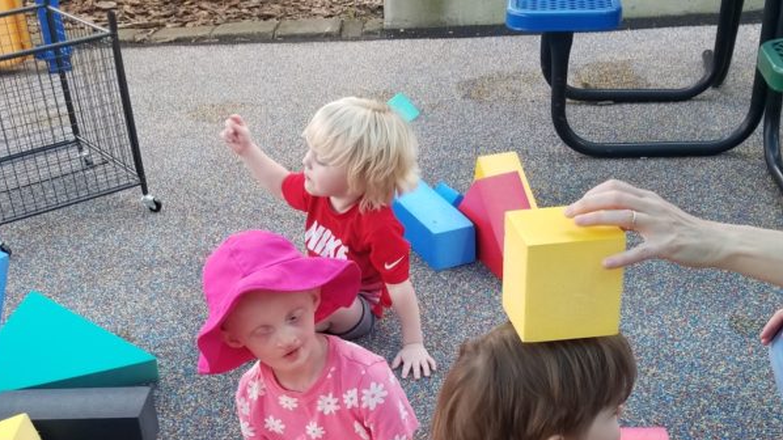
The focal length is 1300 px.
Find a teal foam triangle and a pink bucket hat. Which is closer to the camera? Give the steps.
Teal foam triangle: pixel (51, 359), depth ≈ 232.5 cm
Pink bucket hat: pixel (263, 275), depth ≈ 172.0 cm
Compare the depths: 172.0 < 232.5
Closer to the camera: pink bucket hat
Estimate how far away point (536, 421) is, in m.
1.45
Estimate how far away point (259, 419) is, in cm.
191.3
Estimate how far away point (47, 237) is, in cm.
307.9
